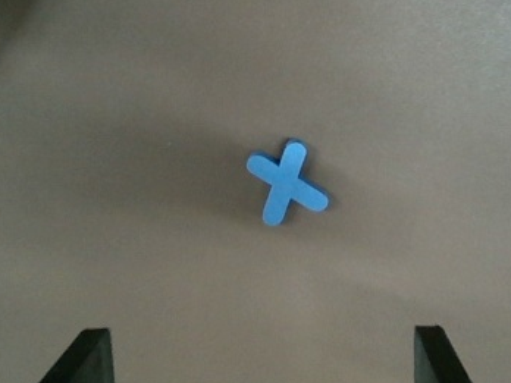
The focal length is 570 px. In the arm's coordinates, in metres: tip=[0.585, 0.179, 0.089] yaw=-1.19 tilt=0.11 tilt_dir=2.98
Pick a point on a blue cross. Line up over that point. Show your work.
Blue cross: at (290, 187)
Where the gripper would land: (286, 225)
Gap right in the picture: about 0.002 m
Gap up in the picture: about 0.021 m
Picture right, in the arm's axes = (cos(yaw), sin(yaw)) = (cos(-1.19), sin(-1.19)) = (0.372, -0.928)
Picture up, in the arm's axes = (-sin(yaw), cos(yaw)) = (0.928, 0.372)
Move = gap right * picture right + gap up * picture up = 0.002 * (0.372, -0.928) + 0.021 * (0.928, 0.372) = (0.020, 0.006) m
Target = tip + move = (0.585, 0.179) + (0.020, 0.006) = (0.605, 0.185) m
Length of the move = sqrt(0.020^2 + 0.006^2) = 0.021 m
Lined up already (within 0.02 m)? 0.021 >= 0.02, so no
